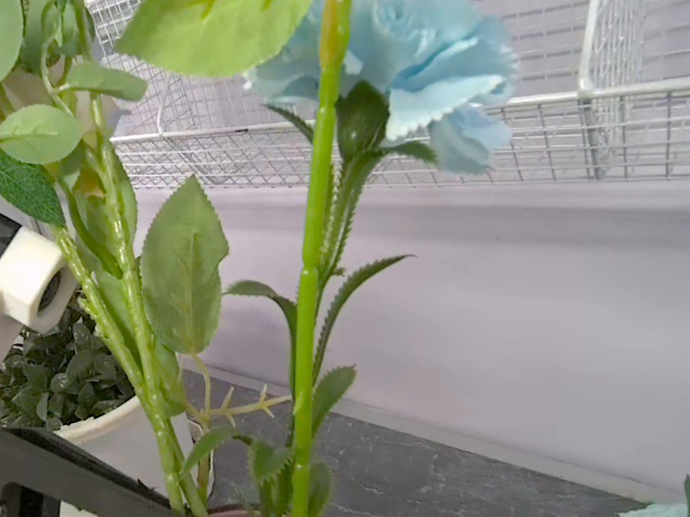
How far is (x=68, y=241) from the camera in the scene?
184 millimetres

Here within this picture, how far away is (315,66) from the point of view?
15.4cm

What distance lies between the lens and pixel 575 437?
20.49 inches

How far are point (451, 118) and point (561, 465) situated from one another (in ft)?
1.38

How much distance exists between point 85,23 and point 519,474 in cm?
44.4

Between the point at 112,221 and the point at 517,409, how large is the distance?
425mm

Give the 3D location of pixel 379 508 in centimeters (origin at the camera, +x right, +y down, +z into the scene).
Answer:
(2.5, 18.7, 47.7)

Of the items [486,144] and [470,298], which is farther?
[470,298]

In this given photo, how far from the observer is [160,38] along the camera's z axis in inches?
5.65

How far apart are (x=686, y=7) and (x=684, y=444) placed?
0.884ft

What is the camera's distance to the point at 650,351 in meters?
0.47

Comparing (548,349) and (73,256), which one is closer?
(73,256)

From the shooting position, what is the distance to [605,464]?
0.52 meters

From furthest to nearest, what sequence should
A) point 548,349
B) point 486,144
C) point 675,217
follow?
point 548,349, point 675,217, point 486,144

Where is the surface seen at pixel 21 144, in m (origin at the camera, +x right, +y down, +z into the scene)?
(-0.107, -0.037, 0.177)

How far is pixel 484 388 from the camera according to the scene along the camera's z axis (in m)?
0.54

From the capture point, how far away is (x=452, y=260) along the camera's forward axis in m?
0.51

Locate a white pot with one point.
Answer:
(126, 435)
